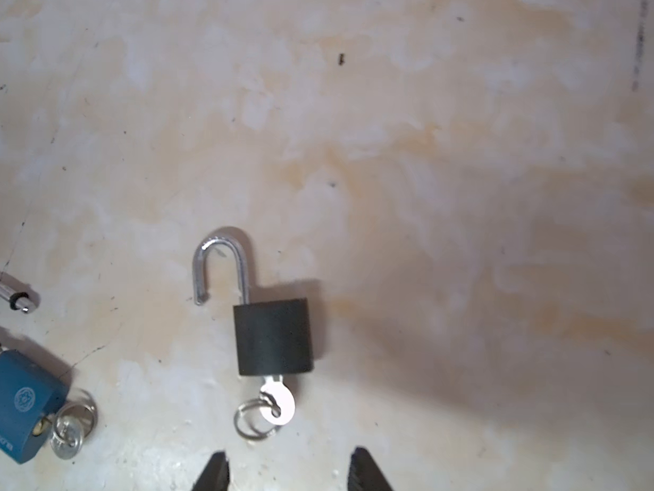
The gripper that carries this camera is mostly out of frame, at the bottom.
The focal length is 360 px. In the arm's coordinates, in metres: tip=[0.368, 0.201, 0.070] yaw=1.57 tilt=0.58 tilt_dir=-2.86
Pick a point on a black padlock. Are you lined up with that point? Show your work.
Black padlock: pixel (273, 339)
Spot straight below the gripper: (308, 411)
Gap right in the picture: about -0.013 m
Gap up in the picture: about 0.030 m
Picture right, in the arm's axes = (cos(yaw), sin(yaw)) = (cos(1.57), sin(1.57)) = (0.001, 1.000)
Picture up, in the arm's axes = (-sin(yaw), cos(yaw)) = (-1.000, 0.001)
Move = gap right * picture right + gap up * picture up = -0.013 * (0.001, 1.000) + 0.030 * (-1.000, 0.001) = (-0.030, -0.013) m
Target = tip + move = (0.368, 0.201) + (-0.030, -0.013) = (0.338, 0.188) m
Length of the move = sqrt((-0.030)^2 + (-0.013)^2) = 0.033 m
Lined up (within 0.02 m)? 0.033 >= 0.02, so no
